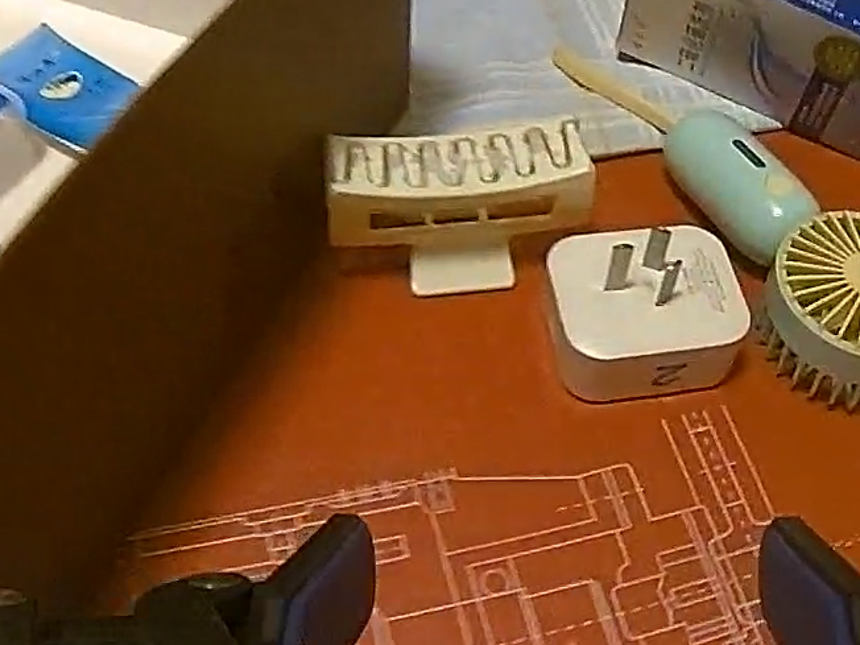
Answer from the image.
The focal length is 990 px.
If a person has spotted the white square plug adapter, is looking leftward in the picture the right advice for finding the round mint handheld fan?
no

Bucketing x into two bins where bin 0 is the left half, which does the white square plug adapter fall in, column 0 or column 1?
column 1

